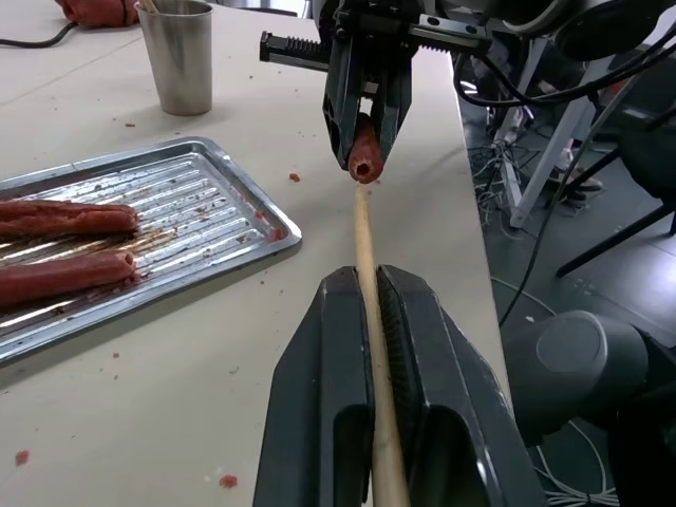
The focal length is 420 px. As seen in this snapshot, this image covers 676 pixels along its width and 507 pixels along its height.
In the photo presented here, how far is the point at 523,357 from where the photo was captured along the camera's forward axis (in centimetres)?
40.2

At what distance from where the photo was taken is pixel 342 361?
6.5cm

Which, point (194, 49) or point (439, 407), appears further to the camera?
point (194, 49)

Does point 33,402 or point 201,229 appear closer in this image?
point 33,402

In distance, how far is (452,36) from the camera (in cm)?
20.4

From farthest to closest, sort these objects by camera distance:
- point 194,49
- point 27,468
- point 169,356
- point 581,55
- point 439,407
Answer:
1. point 194,49
2. point 581,55
3. point 169,356
4. point 27,468
5. point 439,407

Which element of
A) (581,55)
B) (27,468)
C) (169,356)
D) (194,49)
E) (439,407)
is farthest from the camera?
(194,49)

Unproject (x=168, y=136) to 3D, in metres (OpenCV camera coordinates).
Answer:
(-0.147, -0.102, 0.361)

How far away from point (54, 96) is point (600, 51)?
0.469 metres

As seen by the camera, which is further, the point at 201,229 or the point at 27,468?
the point at 201,229

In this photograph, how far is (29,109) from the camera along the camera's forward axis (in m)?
0.374

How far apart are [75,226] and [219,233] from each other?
81mm

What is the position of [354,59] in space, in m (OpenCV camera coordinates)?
(0.008, -0.095, 0.202)

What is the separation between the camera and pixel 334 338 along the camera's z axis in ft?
0.227

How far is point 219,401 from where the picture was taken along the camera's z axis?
7.06 inches

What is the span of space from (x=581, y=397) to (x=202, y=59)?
449mm

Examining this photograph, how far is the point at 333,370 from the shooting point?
6.4 cm

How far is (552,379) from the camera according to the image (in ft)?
1.220

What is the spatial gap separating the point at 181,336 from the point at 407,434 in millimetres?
165

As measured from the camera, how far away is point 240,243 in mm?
256

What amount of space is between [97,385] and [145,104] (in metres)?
0.320

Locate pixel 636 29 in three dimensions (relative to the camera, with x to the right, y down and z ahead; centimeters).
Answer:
(19.5, -14.8, 27.0)

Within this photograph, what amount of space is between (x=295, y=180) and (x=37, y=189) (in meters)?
0.171
